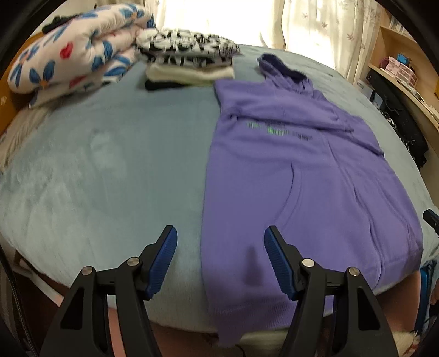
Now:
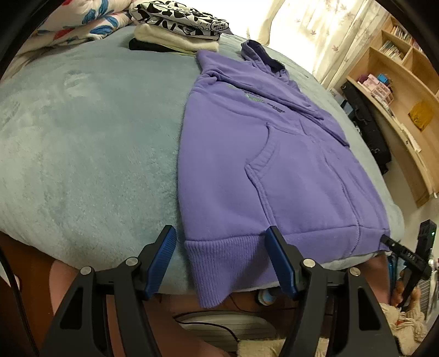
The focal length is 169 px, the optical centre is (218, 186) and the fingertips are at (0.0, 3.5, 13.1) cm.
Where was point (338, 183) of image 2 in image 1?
[365, 222]
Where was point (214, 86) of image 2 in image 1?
[234, 130]
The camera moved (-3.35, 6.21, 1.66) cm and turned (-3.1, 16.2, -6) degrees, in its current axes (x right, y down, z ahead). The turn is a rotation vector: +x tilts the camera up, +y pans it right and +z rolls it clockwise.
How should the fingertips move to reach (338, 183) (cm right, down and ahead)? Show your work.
In image 1: (365, 222)
Lens distortion: too large to triangulate
Depth by eye ≈ 20.3 cm
Right of the camera ≈ 17.7 cm
Down from the camera ≈ -0.4 cm
Offset = (right, down, depth) - fingertips = (17.7, -0.4, 20.3) - (0.0, 3.5, 13.1) = (17.7, -3.9, 7.2) cm
Would the fingertips close on that exact spot? no
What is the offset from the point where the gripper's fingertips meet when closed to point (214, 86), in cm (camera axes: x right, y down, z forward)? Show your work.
In image 1: (234, 130)
Lens distortion: too large to triangulate
Depth by eye ≈ 26.4 cm
Right of the camera ≈ -0.7 cm
Down from the camera ≈ -17.9 cm
Offset = (right, down, depth) - fingertips = (-0.7, -17.9, 26.4) - (0.0, 3.5, 13.1) = (-0.7, -21.4, 13.3) cm
Would the fingertips close on that exact spot? no
